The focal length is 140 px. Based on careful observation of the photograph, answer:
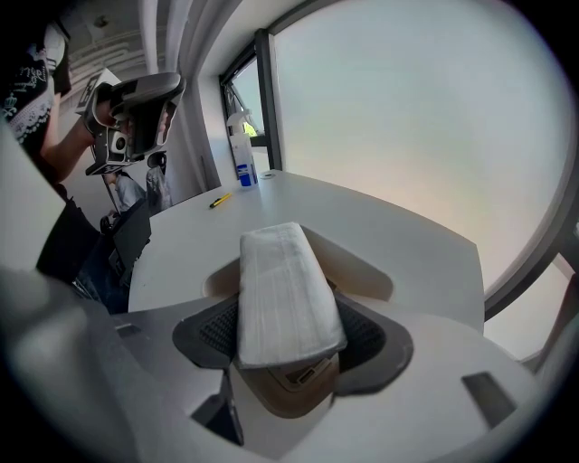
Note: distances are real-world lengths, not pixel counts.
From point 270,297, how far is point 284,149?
1.15 m

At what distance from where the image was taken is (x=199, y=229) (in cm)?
28.4

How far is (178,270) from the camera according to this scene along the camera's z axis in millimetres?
191

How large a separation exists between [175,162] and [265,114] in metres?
1.84

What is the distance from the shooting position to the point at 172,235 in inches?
10.72

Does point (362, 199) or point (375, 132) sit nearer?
point (362, 199)

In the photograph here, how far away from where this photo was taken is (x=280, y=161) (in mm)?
1072

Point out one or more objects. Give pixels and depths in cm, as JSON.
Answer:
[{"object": "tissue pack", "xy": [285, 285], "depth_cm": 7.9}, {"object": "holder", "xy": [364, 270], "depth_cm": 11.5}]

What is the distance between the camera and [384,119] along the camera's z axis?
426 millimetres

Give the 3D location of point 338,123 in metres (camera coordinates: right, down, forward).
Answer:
(0.255, -0.549, 0.592)

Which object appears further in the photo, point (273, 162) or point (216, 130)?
point (216, 130)

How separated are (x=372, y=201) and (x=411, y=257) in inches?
7.67

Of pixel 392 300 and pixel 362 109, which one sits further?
pixel 362 109

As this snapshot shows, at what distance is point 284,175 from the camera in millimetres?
537

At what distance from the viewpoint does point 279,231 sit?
0.355 ft

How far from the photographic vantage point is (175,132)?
1.43 metres

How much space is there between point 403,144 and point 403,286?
0.61 meters

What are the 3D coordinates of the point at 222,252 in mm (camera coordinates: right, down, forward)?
(-117, 42, 220)
